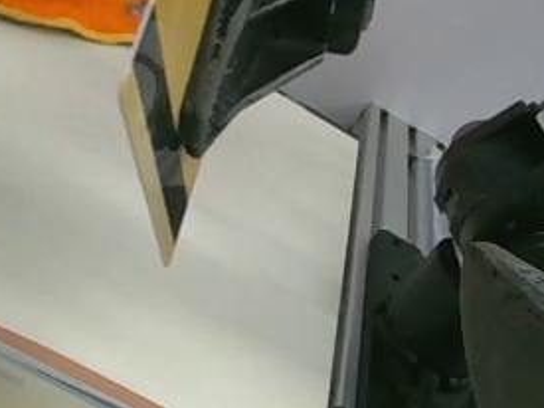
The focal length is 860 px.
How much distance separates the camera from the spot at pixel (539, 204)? 16.2 inches
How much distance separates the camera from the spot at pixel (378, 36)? 29.3 inches
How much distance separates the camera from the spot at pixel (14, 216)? 16.5 inches
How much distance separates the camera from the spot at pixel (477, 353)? 5.5 inches
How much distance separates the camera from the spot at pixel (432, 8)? 28.7 inches
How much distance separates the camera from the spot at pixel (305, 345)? 18.3 inches
